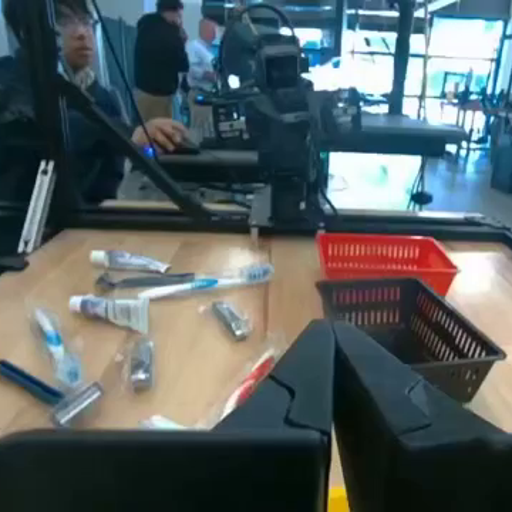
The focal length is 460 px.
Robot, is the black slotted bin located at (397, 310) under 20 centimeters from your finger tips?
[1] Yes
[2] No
2
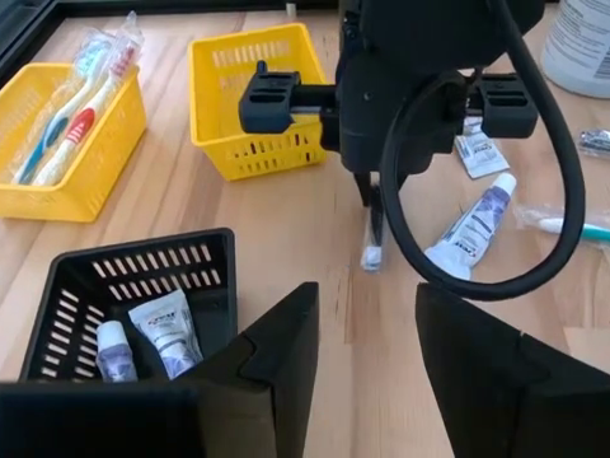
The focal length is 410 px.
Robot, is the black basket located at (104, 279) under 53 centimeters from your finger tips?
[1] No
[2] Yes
2
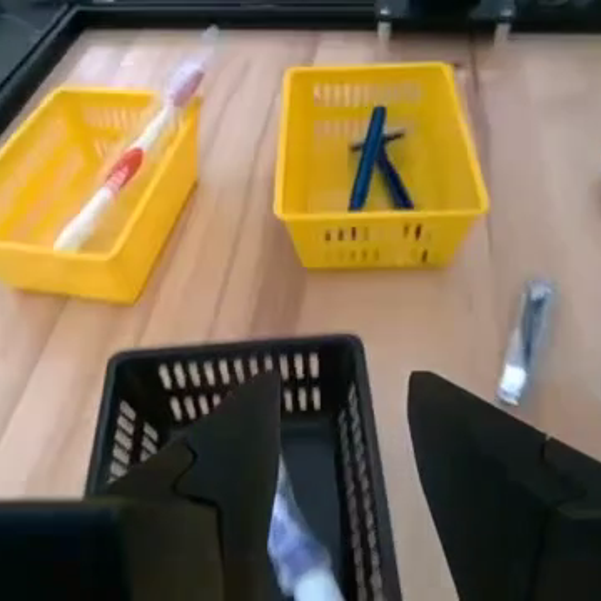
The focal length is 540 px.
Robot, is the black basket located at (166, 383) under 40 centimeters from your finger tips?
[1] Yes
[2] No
1
